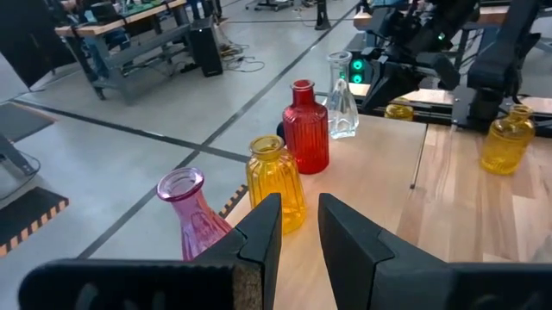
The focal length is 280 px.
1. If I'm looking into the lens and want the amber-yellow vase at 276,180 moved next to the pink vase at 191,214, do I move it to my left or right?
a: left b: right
b
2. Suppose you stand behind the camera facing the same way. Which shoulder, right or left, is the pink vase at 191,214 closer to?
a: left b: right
a
